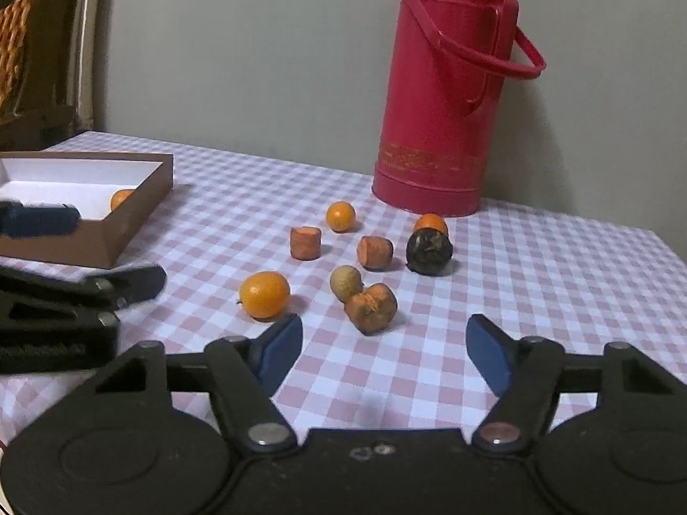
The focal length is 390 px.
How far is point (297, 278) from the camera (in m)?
0.32
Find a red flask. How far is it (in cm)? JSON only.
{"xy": [475, 21], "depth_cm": 40.3}
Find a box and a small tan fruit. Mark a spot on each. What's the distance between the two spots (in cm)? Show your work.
Box: pixel (83, 181), depth ~ 41.8 cm
Small tan fruit: pixel (346, 283), depth ~ 29.1 cm
Difference in the image plane ~ 40.2 cm
Depth difference = 41.8 - 29.1 = 12.7 cm
Total distance = sqrt(difference in the image plane**2 + depth difference**2) = sqrt(40.2**2 + 12.7**2) = 42.2 cm
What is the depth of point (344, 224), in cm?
40.7
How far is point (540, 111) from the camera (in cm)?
56.0
